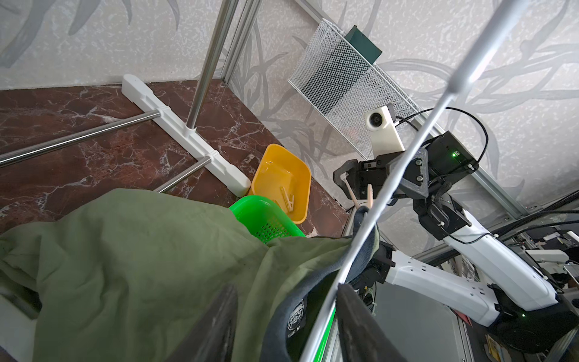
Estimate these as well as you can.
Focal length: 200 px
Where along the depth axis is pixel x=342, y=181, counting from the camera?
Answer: 12.6 in.
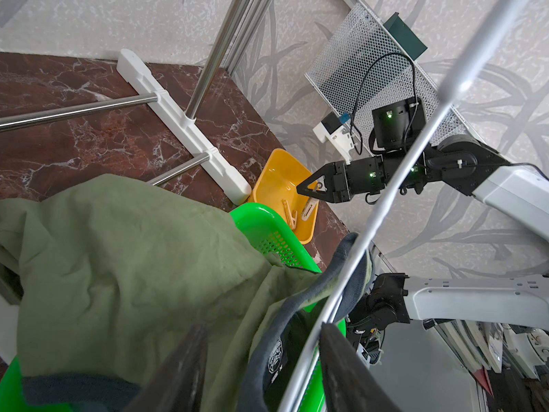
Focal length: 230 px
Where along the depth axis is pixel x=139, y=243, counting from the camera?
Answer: 9.7 in.
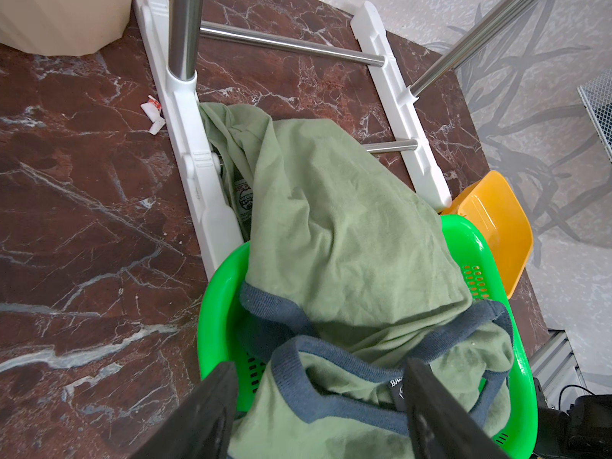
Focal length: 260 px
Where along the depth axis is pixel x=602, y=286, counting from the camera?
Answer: 20.7 in.
